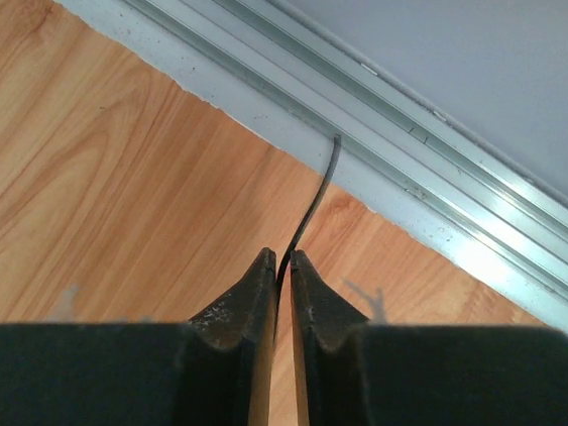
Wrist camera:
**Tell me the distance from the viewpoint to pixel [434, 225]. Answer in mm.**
Roughly 208 mm from the viewpoint.

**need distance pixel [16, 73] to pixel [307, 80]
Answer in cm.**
About 14.8 cm apart.

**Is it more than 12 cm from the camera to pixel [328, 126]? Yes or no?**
yes

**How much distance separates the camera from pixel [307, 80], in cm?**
Somewhere near 22.9 cm.

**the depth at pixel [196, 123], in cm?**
It's about 18.6 cm away.

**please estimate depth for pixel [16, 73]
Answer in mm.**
It's 182 mm away.

